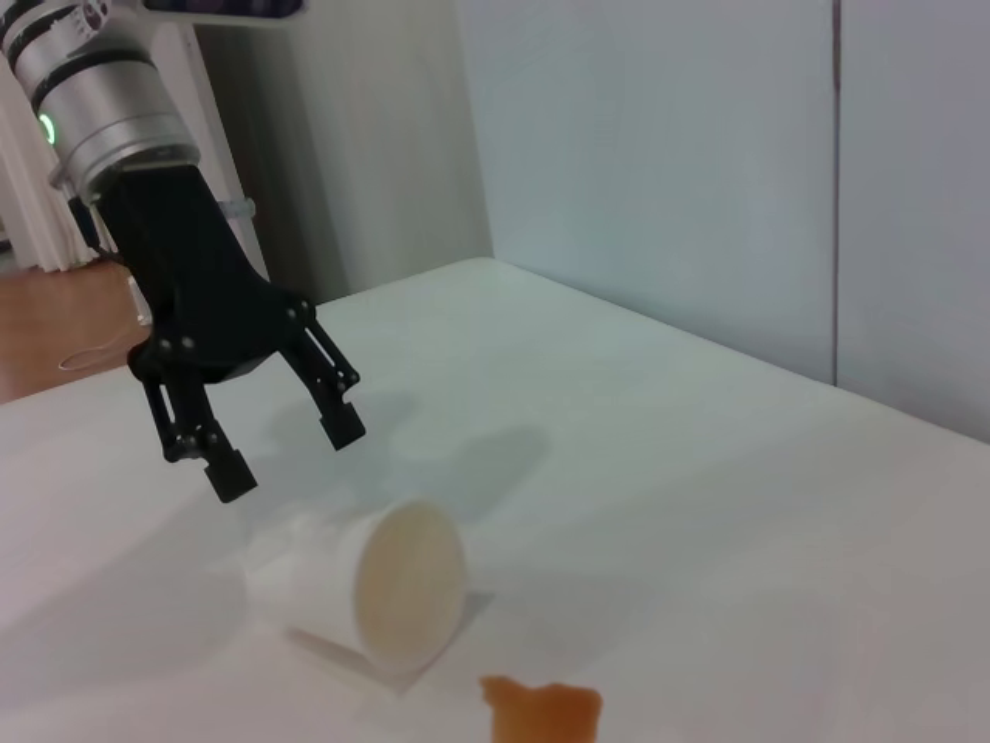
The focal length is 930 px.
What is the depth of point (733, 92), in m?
0.610
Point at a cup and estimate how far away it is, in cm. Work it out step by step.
Location: (381, 584)
Opposite edges: (349, 517), (364, 658)
Apparent span = sqrt((364 - 349)^2 + (658 - 517)^2) = 142 px
True span: about 5.8 cm
Distance from the camera = focal length * true span / apparent span = 930 * 5.8 / 142 = 38.0 cm
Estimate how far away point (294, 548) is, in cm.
40.8
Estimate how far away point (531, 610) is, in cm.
44.2
